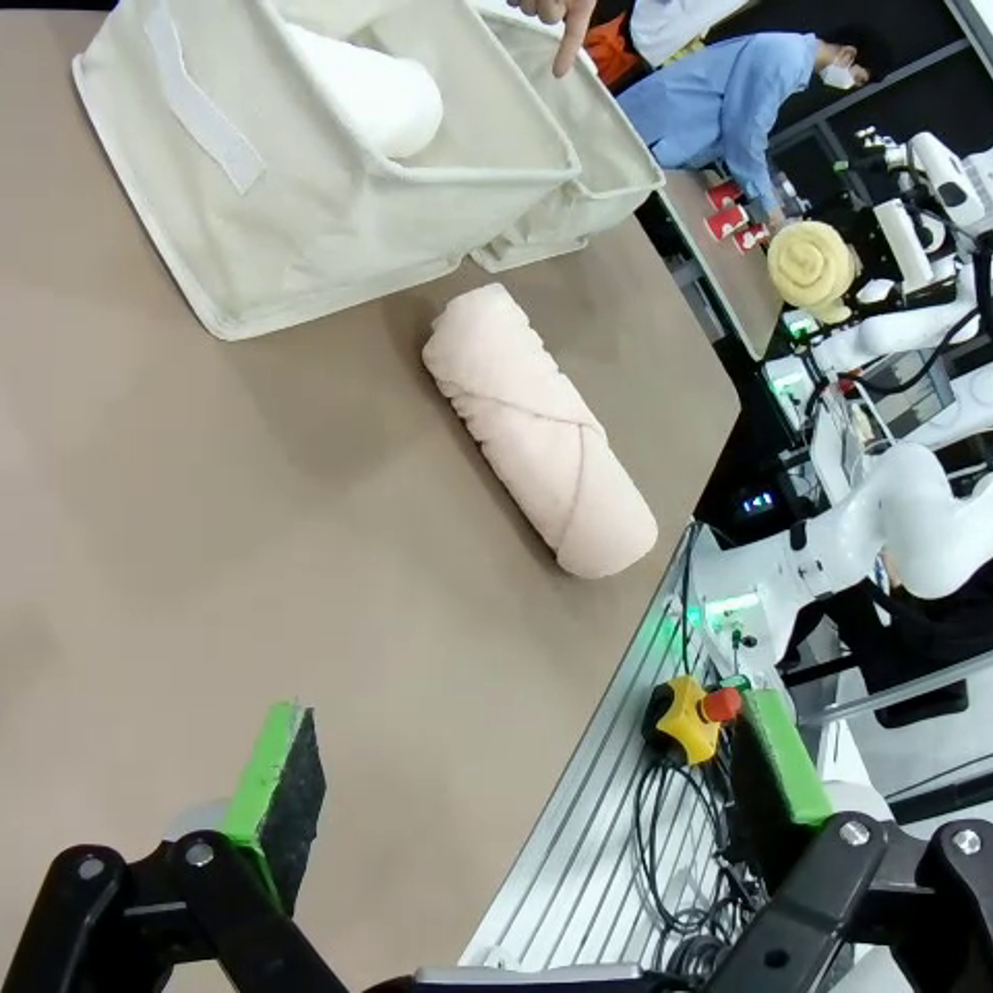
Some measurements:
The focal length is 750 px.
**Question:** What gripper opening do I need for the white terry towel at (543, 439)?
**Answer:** 75 mm

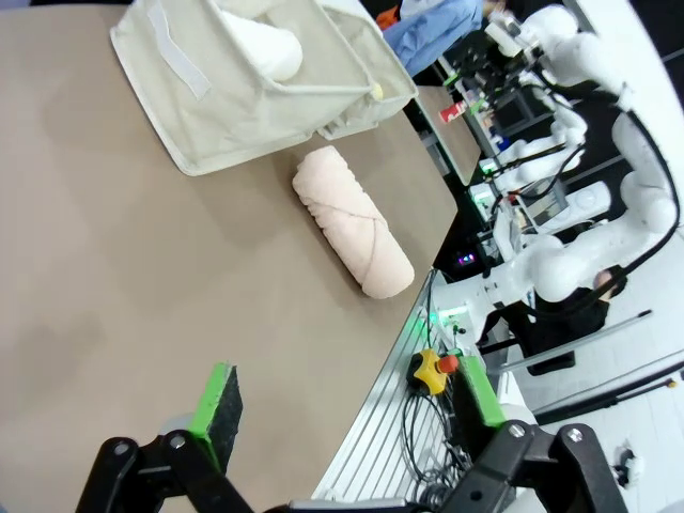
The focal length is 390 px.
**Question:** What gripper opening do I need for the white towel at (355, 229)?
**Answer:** 76 mm

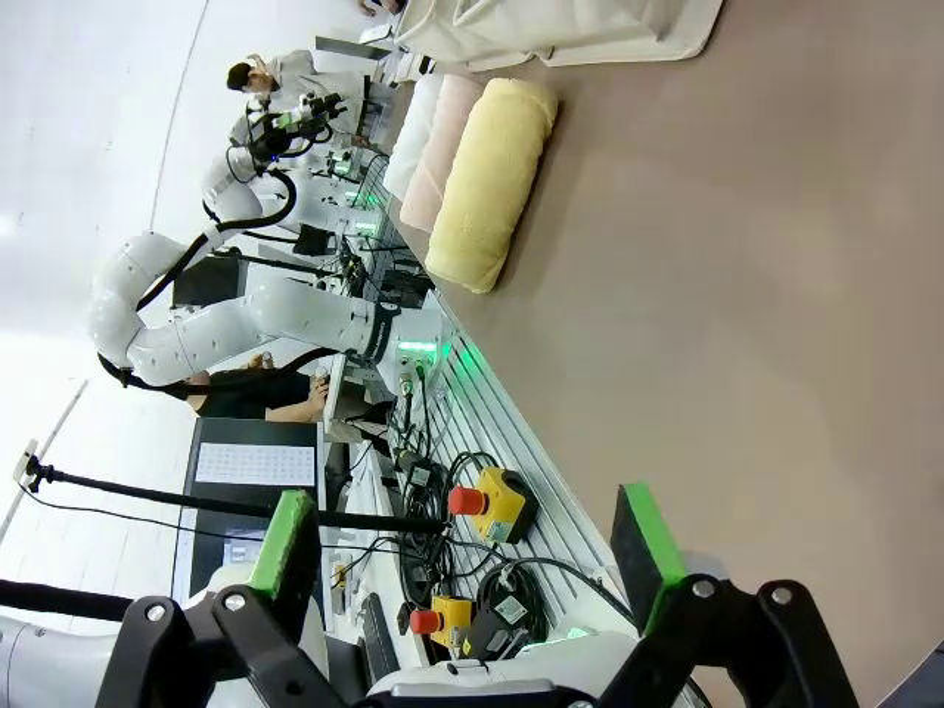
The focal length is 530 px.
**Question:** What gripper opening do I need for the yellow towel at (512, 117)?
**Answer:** 80 mm

